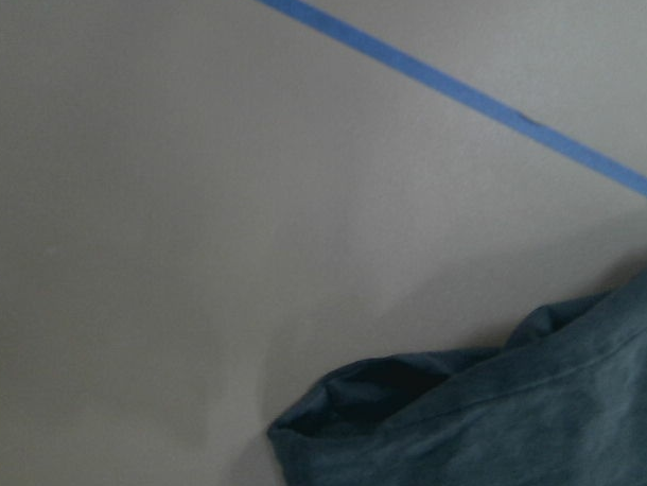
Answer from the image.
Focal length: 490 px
Give me the direct distance from the point at 636,249 to the point at 520,184. Answer in cm. Round it. Leave out the unit.

7

Please tell me the depth of the point at 45,381 as seen from the camera. Answer in cm. Round it. Leave out the unit.

18

Looking at this photo, is the point at 11,155 or the point at 636,249 farther from where the picture was taken?

point at 636,249

Can you estimate how far the point at 11,155 is from the point at 425,320 in cm? Round it. Leave out the unit.

18

what is distance between the point at 45,381 and the point at 409,63
Answer in cm. Round it. Leave out the unit.

20

depth of the point at 409,63
Answer in cm. Round it. Leave out the unit.

22

Estimate the distance from the camera to the point at 425,320. Answer in cm. Round it. Leave out the unit.

22

